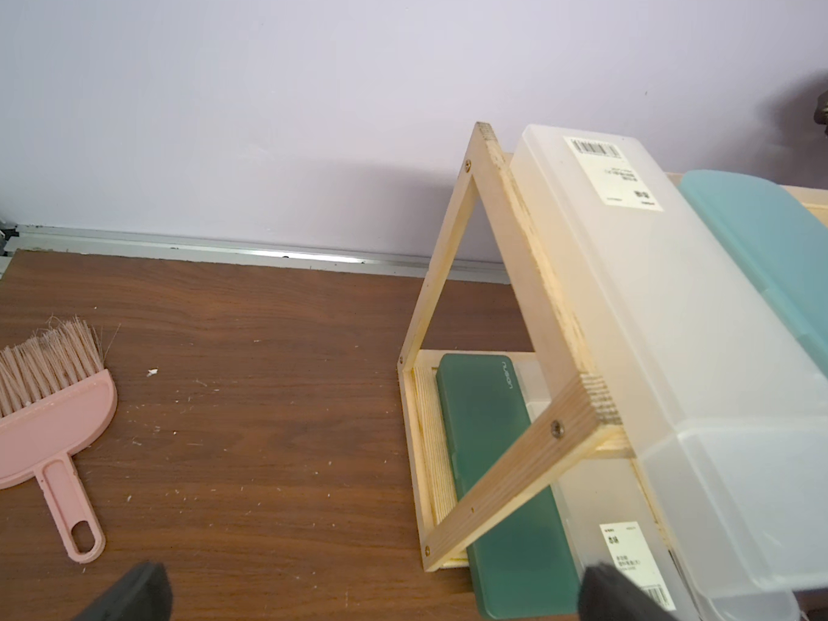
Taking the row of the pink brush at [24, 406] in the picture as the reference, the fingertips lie below it.
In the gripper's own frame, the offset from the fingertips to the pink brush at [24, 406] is 28.6 centimetres left, 11.3 centimetres down and 21.0 centimetres forward.
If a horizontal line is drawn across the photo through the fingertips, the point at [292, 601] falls below it.
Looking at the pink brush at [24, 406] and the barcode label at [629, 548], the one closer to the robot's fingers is the barcode label.
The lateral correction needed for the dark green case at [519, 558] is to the right.
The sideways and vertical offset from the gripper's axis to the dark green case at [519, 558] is 10.0 centimetres right and 17.3 centimetres down.
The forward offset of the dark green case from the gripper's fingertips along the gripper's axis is 12.6 centimetres.
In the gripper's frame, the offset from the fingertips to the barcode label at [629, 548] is 18.3 centimetres right, 17.7 centimetres down and 13.6 centimetres forward.
